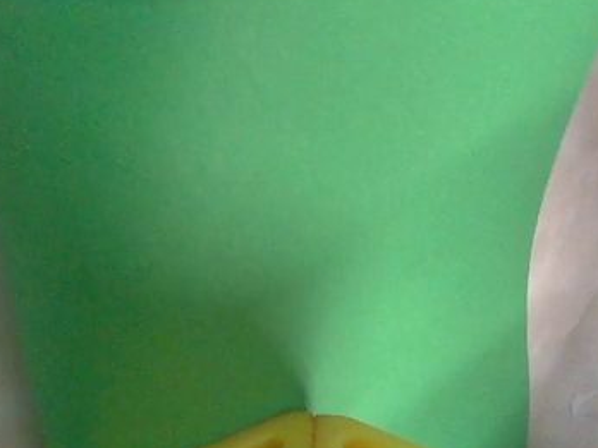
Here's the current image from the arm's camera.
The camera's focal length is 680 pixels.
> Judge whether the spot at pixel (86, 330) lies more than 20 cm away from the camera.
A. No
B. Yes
A
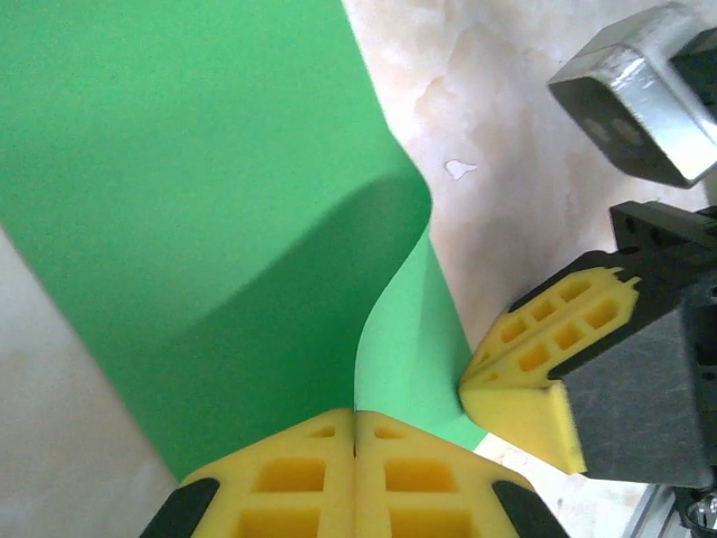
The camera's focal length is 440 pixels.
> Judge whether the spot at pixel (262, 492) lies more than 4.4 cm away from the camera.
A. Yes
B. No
A
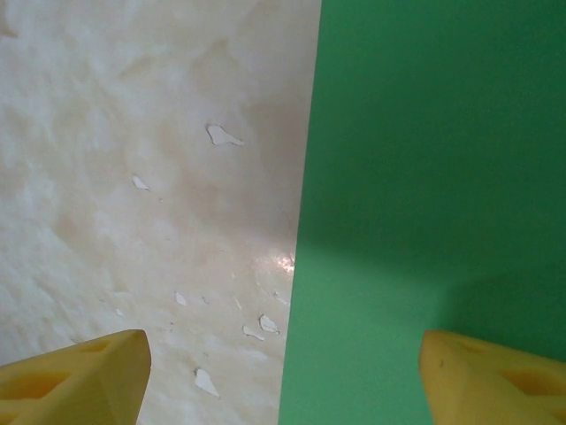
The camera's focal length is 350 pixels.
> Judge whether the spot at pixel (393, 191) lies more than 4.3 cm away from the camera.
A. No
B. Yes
B
